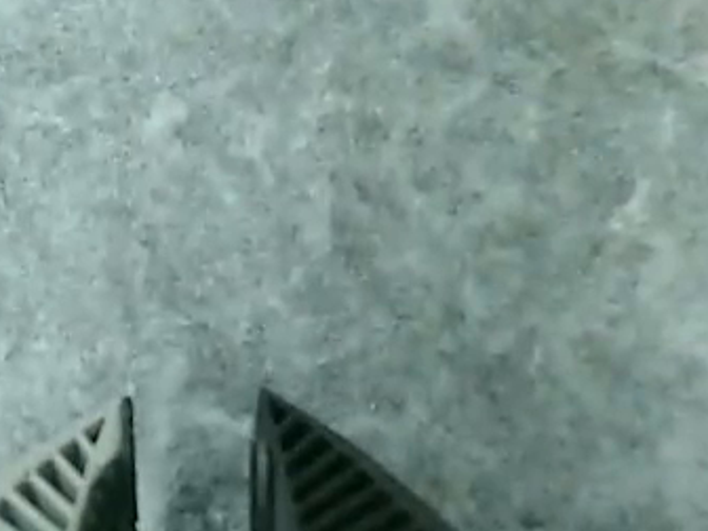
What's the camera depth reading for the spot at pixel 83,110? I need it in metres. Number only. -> 0.150
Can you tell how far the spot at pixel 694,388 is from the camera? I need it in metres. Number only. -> 0.146
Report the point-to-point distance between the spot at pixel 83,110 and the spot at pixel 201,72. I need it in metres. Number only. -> 0.020
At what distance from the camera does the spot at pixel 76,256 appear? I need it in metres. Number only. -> 0.141
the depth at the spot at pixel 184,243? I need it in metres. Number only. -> 0.142
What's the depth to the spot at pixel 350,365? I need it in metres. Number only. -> 0.140
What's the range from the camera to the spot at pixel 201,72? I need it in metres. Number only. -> 0.152
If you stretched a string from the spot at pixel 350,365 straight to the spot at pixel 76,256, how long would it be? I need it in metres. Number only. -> 0.044
